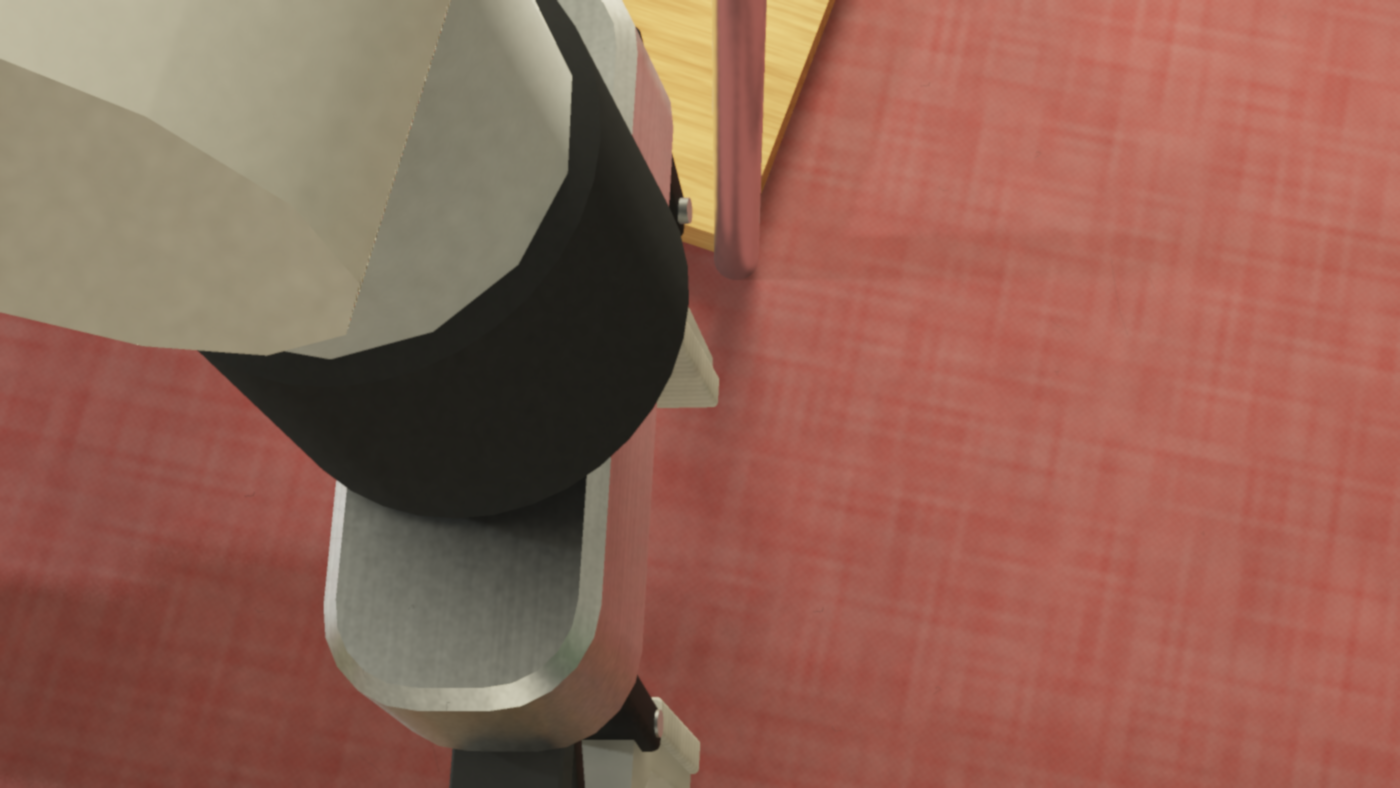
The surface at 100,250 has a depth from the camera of 0.248 meters.
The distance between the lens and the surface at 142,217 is 0.236 meters.
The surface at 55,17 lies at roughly 0.212 meters from the camera.
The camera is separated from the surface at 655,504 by 0.879 meters.
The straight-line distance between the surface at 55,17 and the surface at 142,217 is 0.029 meters.
